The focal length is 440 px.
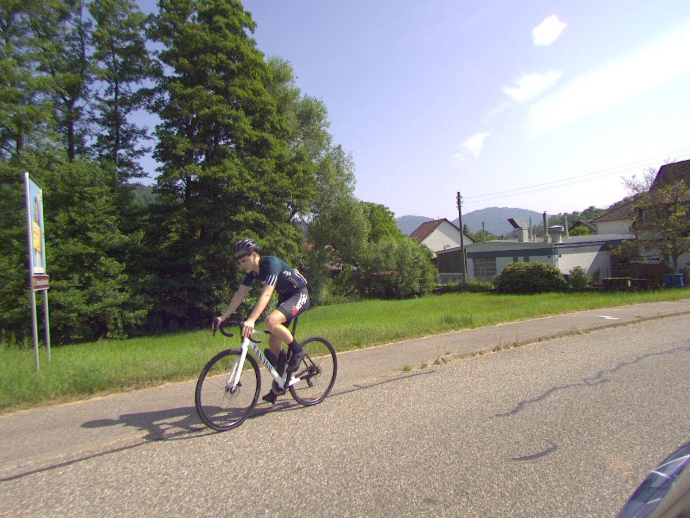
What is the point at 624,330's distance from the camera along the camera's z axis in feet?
31.0

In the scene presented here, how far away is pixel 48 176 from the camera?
72.3ft

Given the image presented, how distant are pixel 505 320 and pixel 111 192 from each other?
20291 mm

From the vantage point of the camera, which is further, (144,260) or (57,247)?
(144,260)

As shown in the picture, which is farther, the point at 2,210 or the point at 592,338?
the point at 2,210

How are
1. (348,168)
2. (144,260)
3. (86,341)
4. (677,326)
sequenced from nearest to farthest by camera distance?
(677,326), (86,341), (144,260), (348,168)

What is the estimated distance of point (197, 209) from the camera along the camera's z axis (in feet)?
82.9

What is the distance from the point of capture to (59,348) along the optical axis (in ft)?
61.0

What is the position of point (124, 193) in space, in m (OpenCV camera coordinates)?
(-11.47, -3.25, 22.01)

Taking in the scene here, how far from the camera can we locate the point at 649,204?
3637 cm

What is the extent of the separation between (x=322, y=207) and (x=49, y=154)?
2026 centimetres

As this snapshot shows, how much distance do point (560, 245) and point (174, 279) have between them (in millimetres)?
35857

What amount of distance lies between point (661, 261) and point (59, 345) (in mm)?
47551

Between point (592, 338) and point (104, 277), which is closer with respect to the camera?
point (592, 338)

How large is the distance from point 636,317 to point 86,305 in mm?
20744

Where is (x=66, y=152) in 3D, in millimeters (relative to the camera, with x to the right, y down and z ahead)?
(-17047, -6276, 25667)

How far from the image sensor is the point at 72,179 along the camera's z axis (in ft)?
66.7

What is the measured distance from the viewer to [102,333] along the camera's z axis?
22573mm

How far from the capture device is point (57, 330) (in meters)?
22.3

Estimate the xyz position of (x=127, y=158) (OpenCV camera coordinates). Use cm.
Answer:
(-1346, -597, 2619)

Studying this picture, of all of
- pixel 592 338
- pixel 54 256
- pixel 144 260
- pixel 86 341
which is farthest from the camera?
pixel 144 260

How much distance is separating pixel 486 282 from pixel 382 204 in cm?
2504

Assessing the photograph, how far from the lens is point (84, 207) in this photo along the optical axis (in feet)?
72.5
